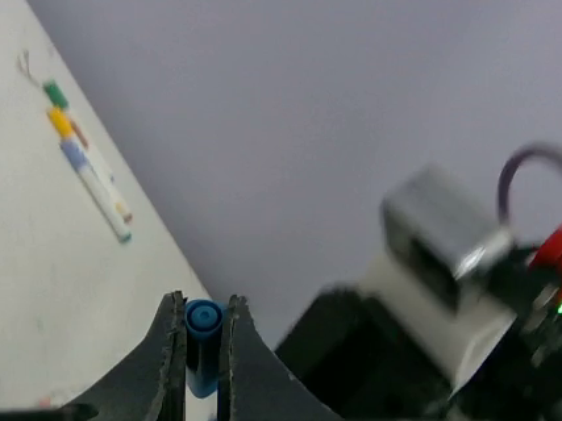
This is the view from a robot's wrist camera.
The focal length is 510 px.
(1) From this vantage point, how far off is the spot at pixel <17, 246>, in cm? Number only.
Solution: 37.9
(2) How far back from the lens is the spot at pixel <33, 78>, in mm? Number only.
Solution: 501
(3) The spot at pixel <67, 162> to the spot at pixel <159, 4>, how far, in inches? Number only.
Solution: 9.2
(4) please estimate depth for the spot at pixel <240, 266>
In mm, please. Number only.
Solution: 761
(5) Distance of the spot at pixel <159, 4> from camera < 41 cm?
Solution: No
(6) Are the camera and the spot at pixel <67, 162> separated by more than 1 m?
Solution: No
